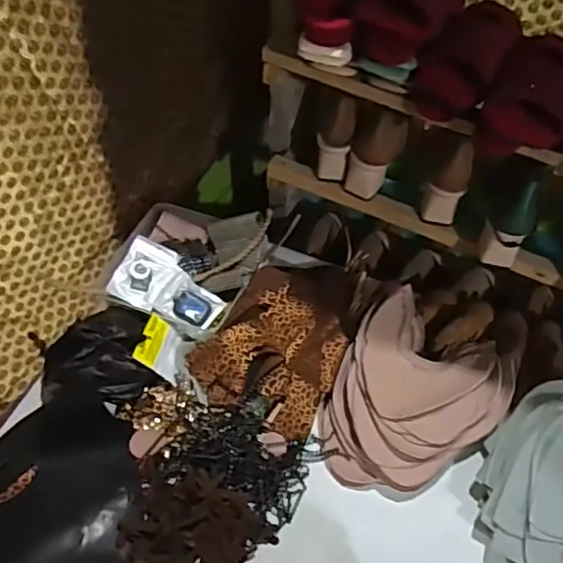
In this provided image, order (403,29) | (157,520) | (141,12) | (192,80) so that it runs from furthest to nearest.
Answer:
(192,80), (141,12), (157,520), (403,29)

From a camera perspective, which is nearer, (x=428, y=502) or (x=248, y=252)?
(x=428, y=502)

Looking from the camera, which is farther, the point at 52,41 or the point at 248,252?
the point at 248,252

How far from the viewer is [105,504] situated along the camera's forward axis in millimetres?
676

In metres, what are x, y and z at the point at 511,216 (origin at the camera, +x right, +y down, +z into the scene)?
(0.285, -0.080, 0.703)

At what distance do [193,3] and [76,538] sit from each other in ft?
2.514

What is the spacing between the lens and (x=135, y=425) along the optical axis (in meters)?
0.723

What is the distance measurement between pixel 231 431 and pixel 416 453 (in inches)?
9.12

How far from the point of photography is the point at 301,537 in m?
0.680

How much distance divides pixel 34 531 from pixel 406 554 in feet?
1.422

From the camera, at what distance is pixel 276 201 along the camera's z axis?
1060 mm

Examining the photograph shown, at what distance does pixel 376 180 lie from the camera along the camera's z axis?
82.3 cm

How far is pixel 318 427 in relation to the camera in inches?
29.52

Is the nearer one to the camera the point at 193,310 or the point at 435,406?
the point at 435,406

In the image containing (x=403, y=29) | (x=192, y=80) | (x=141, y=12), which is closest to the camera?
(x=403, y=29)

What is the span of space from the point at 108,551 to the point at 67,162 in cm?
50.2

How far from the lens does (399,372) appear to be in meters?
0.742

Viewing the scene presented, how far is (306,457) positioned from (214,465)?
12.3 centimetres

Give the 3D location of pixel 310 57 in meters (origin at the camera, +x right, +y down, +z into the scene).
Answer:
(0.032, -0.252, 0.637)

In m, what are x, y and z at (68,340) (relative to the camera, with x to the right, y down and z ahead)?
(-0.276, 0.077, 0.735)

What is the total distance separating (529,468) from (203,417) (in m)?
0.402

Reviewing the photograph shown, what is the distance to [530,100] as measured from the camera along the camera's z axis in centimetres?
59.6

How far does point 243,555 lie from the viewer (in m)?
0.655
